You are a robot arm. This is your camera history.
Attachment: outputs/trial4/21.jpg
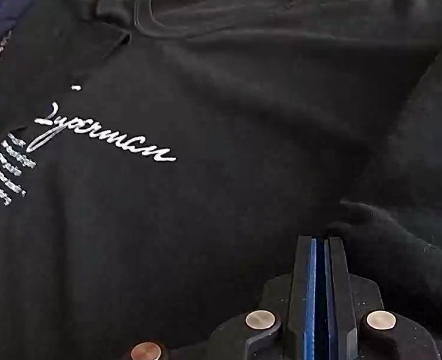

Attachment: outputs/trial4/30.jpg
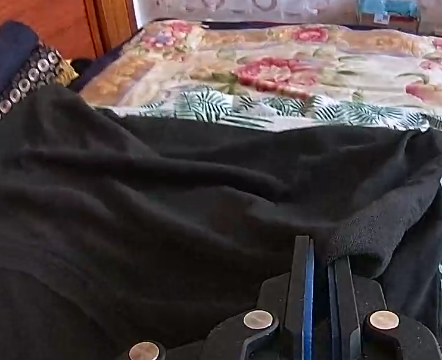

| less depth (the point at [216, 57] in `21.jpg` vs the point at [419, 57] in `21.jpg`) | point at [419, 57] in `21.jpg` |
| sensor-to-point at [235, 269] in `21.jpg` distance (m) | 0.133 |
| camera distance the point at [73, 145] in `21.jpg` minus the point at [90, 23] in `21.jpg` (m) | -0.129 |
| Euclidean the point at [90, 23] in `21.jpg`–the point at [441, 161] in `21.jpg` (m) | 0.359 |
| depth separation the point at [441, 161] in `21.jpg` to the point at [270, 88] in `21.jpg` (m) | 0.071 |
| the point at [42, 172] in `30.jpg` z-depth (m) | 0.322 |
